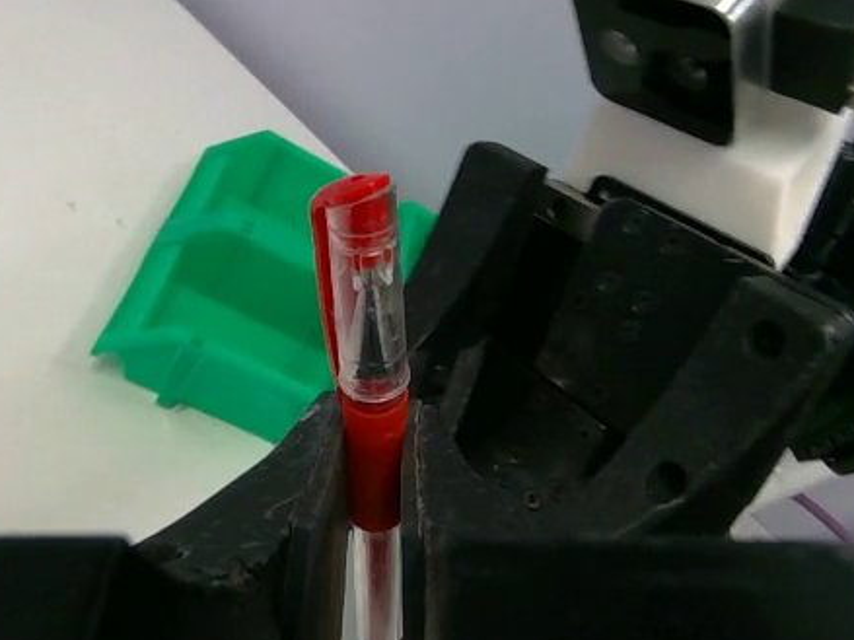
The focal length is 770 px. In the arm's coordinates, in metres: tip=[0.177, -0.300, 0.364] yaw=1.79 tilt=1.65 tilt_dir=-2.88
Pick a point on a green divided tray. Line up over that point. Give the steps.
Green divided tray: pixel (220, 257)
Going straight down, the gripper lands: below the picture
Gap right in the picture ≈ 0.007 m
Gap up in the picture ≈ 0.340 m
Picture right, in the arm's axes = (cos(yaw), sin(yaw)) = (cos(1.79), sin(1.79)) = (-0.217, 0.976)
Picture up, in the arm's axes = (-sin(yaw), cos(yaw)) = (-0.976, -0.217)
Move = gap right * picture right + gap up * picture up = 0.007 * (-0.217, 0.976) + 0.340 * (-0.976, -0.217) = (-0.333, -0.067) m
New position = tip + move = (0.177, -0.300) + (-0.333, -0.067) = (-0.156, -0.367) m
Distance to move = sqrt((-0.333)^2 + (-0.067)^2) = 0.340 m
Lined up before the move (within 0.02 m)? 0.340 >= 0.02, so no
